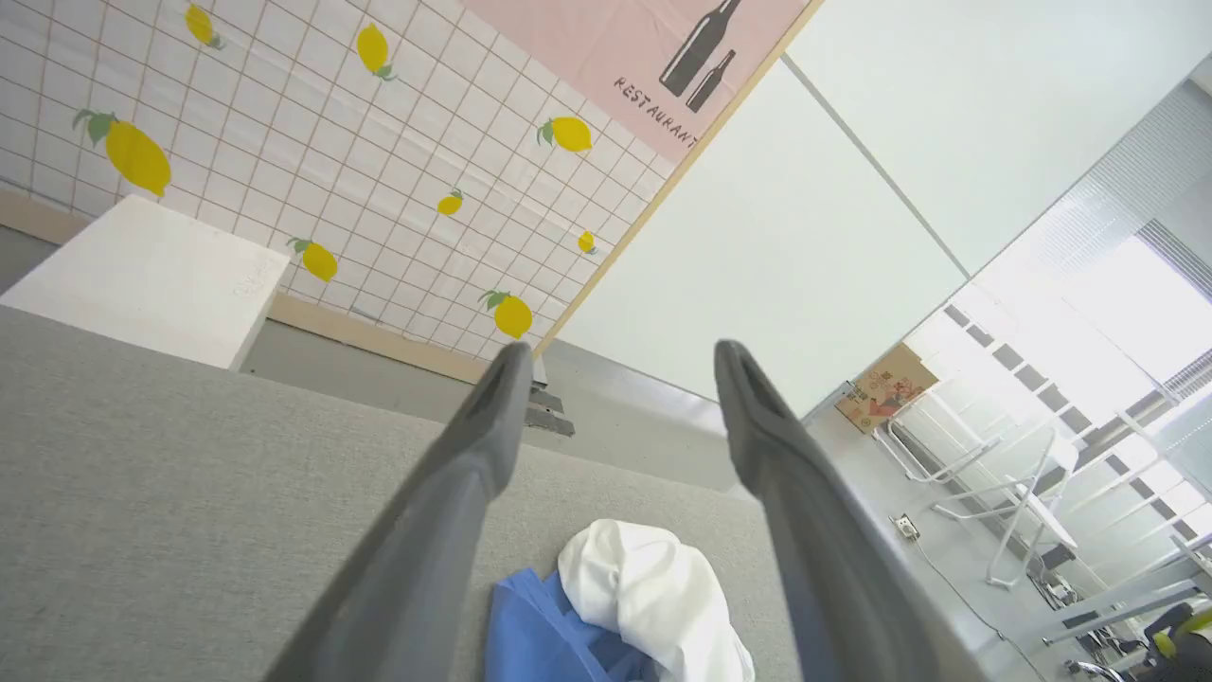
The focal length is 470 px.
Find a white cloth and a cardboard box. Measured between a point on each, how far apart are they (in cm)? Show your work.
White cloth: pixel (641, 585), depth ≈ 31.4 cm
Cardboard box: pixel (894, 382), depth ≈ 247.1 cm
Difference in the image plane ≈ 153.8 cm
Depth difference = 247.1 − 31.4 = 215.7 cm
Total distance = √(difference in the image plane² + depth difference²) = √(153.8² + 215.7²) = 264.9 cm
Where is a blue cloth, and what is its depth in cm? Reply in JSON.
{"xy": [549, 647], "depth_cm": 29.0}
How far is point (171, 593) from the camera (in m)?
0.207
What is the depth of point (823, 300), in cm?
128.5
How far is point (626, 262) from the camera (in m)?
1.060
